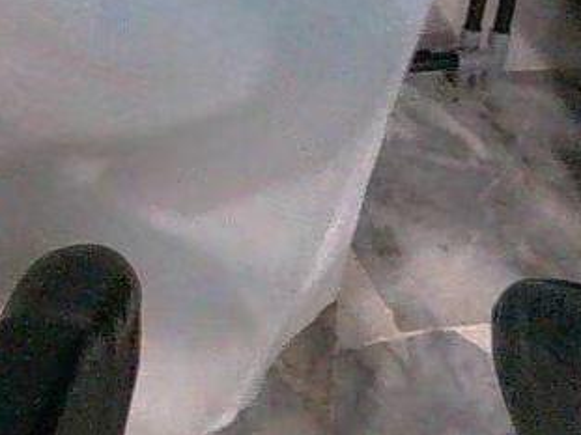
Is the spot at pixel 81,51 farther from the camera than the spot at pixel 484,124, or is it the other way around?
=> The spot at pixel 484,124
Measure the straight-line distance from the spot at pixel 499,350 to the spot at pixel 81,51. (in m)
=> 0.071m
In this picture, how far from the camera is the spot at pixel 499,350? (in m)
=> 0.103m
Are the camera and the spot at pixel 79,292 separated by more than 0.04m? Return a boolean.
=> True
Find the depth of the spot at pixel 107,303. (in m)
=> 0.080m
